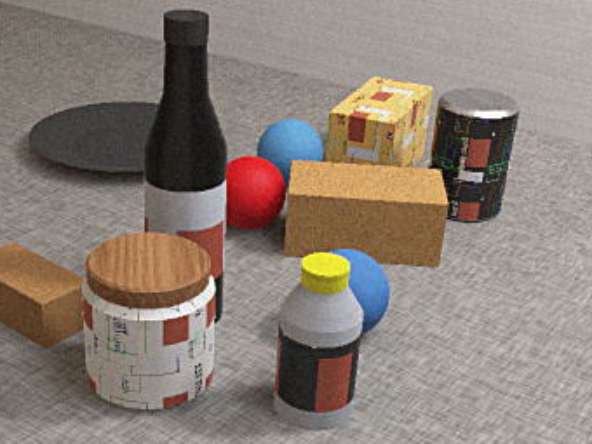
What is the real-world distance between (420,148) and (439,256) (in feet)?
0.819

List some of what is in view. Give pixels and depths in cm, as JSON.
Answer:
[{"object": "box", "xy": [26, 293], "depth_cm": 67.6}, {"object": "can", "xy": [474, 150], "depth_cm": 88.5}, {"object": "ball", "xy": [289, 145], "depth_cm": 93.3}]

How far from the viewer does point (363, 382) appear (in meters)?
0.672

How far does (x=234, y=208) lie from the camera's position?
844 mm

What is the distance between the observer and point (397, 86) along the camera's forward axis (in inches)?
40.76

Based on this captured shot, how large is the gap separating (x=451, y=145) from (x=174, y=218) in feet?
1.056

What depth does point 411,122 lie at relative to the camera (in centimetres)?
99.2

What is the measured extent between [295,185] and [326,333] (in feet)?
0.852

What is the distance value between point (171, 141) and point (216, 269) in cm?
10.8

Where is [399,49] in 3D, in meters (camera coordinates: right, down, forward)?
(0.128, -0.214, 1.222)

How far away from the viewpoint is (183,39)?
0.635 m

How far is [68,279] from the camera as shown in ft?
2.291

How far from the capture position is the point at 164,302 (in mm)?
589

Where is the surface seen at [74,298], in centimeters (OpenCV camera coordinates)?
(-16.3, 5.6, 68.9)

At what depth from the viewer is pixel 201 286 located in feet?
1.989
